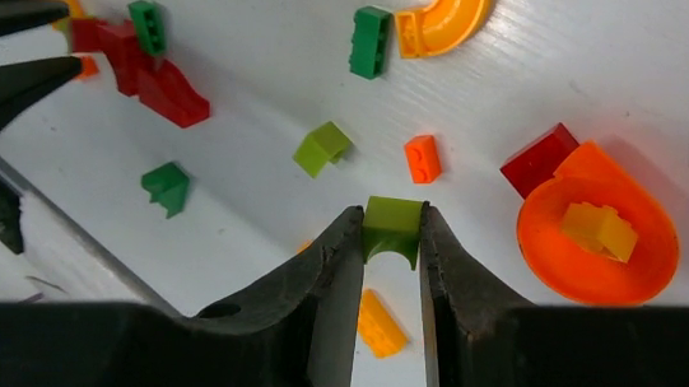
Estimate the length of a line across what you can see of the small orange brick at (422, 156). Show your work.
Real span ~ 1.7 cm
Opposite edges: (418, 136), (428, 182)
Apparent span = sqrt((428 - 418)**2 + (182 - 136)**2) = 47 px
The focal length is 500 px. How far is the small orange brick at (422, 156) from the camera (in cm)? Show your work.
Depth = focal length * real span / apparent span = 500 * 1.7 / 47 = 18.1 cm
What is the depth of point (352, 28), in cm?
18.5
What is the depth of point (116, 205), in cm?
33.3
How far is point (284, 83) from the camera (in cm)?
21.3
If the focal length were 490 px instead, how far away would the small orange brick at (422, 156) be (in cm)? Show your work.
Depth = focal length * real span / apparent span = 490 * 1.7 / 47 = 17.7 cm
